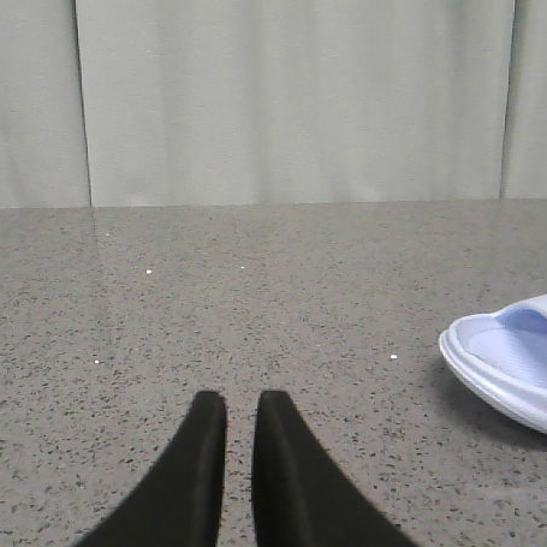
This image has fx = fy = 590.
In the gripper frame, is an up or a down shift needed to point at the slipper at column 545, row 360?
Down.
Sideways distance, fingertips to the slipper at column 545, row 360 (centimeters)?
14.2 cm right.
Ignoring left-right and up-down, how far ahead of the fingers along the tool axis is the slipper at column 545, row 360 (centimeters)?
~14.3 cm.
